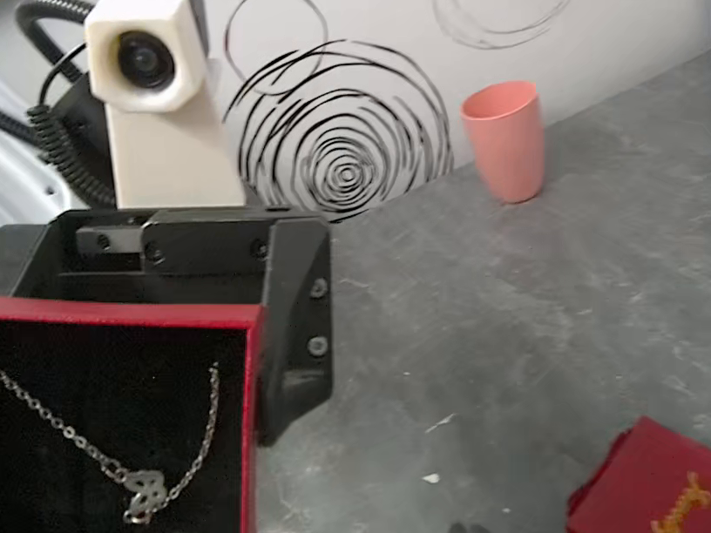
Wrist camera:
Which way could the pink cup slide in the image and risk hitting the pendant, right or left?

left

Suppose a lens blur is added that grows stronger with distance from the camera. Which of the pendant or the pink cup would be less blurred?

the pendant

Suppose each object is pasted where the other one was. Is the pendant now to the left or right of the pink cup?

right

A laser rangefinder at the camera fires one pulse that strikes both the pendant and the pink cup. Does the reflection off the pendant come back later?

no

